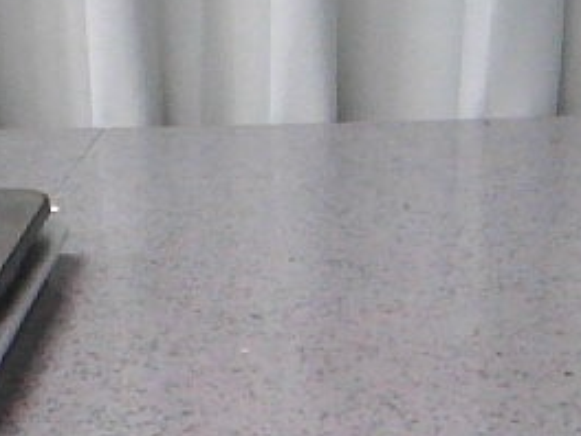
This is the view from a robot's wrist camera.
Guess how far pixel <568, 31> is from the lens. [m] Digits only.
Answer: 0.81
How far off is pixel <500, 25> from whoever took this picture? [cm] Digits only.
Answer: 78
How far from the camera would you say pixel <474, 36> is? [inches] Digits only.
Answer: 31
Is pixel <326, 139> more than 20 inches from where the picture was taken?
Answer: yes
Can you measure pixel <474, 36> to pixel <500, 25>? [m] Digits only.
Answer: 0.02
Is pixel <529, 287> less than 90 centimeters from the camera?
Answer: yes
